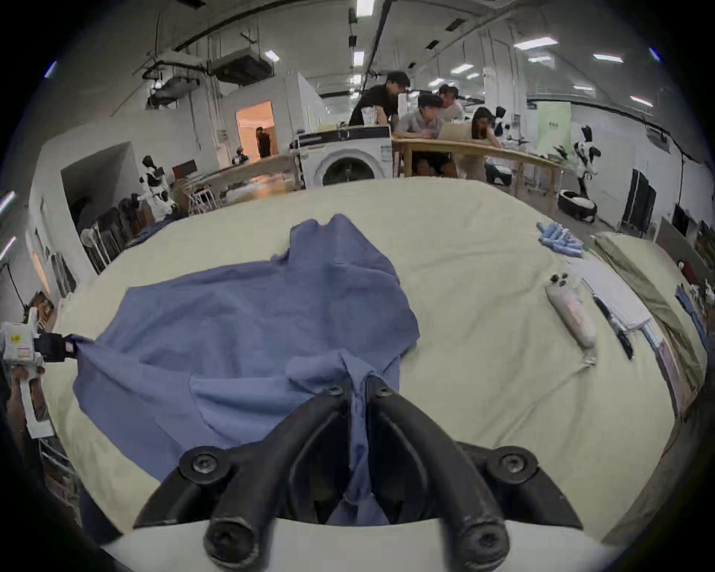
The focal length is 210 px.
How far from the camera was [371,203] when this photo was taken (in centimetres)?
58.7

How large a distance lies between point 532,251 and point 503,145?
161.17 inches

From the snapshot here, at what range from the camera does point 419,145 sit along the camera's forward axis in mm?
1141

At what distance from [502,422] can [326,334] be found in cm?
19.3

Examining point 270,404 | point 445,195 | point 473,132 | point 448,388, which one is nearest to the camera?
point 270,404

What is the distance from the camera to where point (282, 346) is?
21.0 cm

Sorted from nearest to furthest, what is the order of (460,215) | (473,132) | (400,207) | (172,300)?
(172,300)
(460,215)
(400,207)
(473,132)

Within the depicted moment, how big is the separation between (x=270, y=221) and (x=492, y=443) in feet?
2.116

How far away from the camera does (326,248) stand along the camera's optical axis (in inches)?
13.29

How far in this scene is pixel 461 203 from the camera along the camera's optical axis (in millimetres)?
562

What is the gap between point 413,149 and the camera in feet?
3.881

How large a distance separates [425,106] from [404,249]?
79.39 inches

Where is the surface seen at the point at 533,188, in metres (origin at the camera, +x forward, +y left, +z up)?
(2.958, -3.523, 1.950)

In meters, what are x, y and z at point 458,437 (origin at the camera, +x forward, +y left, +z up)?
(0.131, -0.082, -0.123)

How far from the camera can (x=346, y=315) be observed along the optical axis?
22.4 cm

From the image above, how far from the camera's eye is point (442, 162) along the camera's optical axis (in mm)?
1743

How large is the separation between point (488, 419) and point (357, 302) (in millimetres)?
177

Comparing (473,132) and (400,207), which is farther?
(473,132)

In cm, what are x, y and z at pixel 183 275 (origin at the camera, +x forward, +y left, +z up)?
(34.8, 36.6, 2.3)

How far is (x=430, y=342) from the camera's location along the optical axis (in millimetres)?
209

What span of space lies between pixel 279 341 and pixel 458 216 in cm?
48.6

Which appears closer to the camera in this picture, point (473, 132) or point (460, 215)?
point (460, 215)

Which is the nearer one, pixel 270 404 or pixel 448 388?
pixel 270 404
